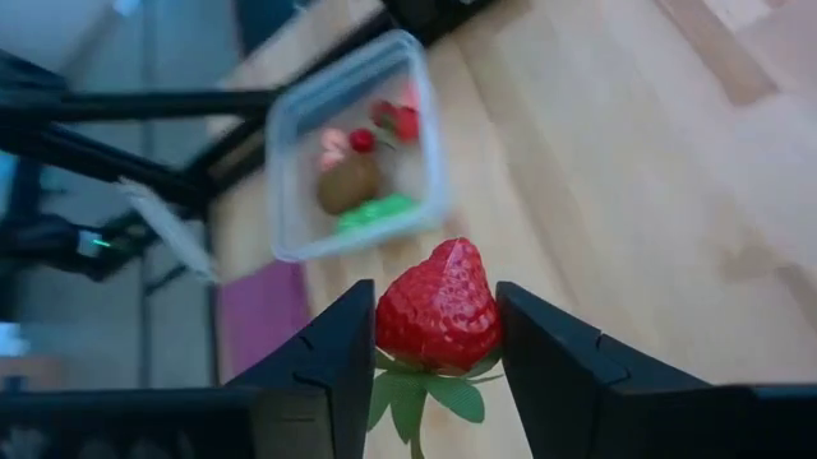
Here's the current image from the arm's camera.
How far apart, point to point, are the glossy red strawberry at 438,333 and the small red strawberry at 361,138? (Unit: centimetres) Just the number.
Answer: 34.1
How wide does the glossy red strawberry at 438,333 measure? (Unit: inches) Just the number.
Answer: 1.1
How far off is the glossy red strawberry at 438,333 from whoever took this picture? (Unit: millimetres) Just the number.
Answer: 89
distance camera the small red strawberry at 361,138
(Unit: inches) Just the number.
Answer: 16.0
